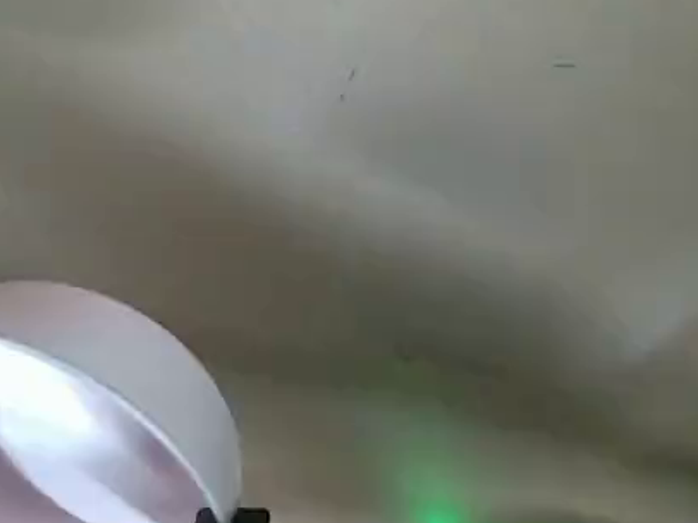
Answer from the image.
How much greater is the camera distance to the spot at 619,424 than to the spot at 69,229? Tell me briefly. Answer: Around 0.232 m, I think.
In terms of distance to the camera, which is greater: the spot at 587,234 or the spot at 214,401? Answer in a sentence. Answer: The spot at 587,234 sits farther back.
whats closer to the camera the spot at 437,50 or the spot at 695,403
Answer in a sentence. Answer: I'd say the spot at 437,50.
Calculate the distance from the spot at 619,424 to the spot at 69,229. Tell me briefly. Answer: Best guess: 0.460 m.
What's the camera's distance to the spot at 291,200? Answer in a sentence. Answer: The spot at 291,200 sits about 0.353 m away.
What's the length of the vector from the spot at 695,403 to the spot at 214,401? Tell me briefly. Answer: About 0.530 m apart.
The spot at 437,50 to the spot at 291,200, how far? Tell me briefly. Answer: Around 0.102 m, point to point.
